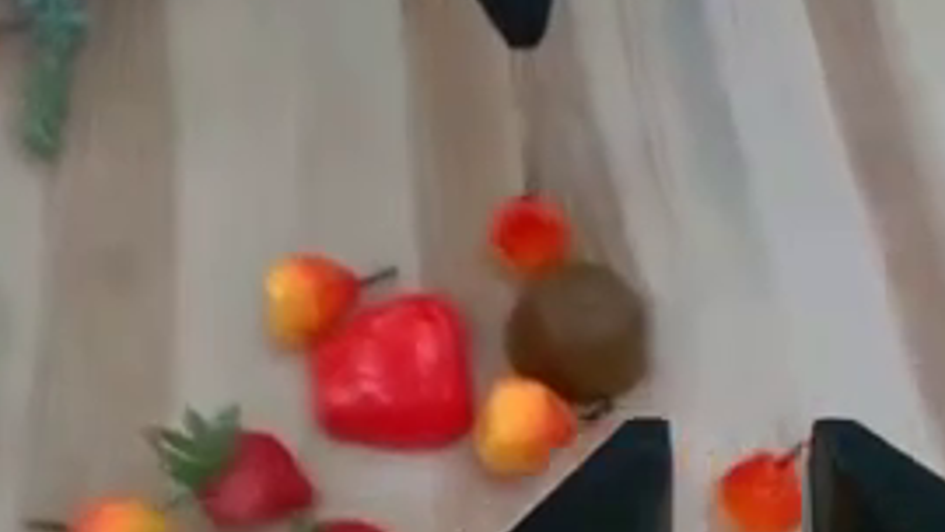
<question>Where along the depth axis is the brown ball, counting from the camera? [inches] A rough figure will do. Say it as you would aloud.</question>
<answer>fifteen inches</answer>
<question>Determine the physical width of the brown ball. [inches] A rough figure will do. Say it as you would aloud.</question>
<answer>two inches</answer>
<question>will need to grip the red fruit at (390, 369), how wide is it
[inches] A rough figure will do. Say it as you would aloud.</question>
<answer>two inches</answer>
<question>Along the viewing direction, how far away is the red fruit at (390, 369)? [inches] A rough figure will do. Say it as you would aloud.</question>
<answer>fifteen inches</answer>
